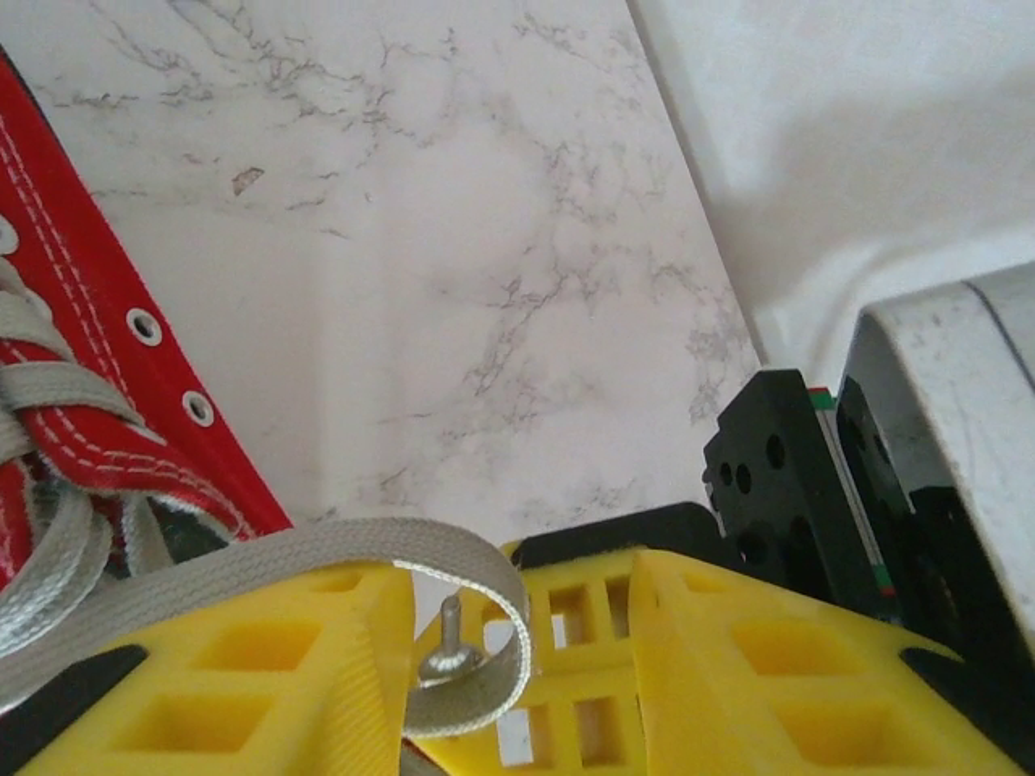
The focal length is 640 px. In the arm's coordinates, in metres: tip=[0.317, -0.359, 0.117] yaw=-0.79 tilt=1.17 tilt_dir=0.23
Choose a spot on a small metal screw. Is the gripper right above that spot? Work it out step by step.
Small metal screw: pixel (440, 655)
Going straight down, the gripper lands at: (521, 582)
Offset right in the image ≈ 0.009 m, ignoring height (the point only appears left of the landing spot because of the viewpoint)
Offset up in the image ≈ -0.010 m
Image right, in the arm's axes = (cos(yaw), sin(yaw)) = (cos(-0.79), sin(-0.79)) = (0.704, -0.710)
Image up, in the arm's axes = (-sin(yaw), cos(yaw)) = (0.710, 0.704)
Move = offset right * image right + offset up * image up = 0.009 * (0.704, -0.710) + (-0.010) * (0.710, 0.704) = (-0.001, -0.013) m
Goal = tip + move = (0.317, -0.359) + (-0.001, -0.013) = (0.316, -0.372) m
Distance to move = sqrt((-0.001)^2 + (-0.013)^2) = 0.013 m
Lined up (within 0.02 m)? 0.013 < 0.02, so yes
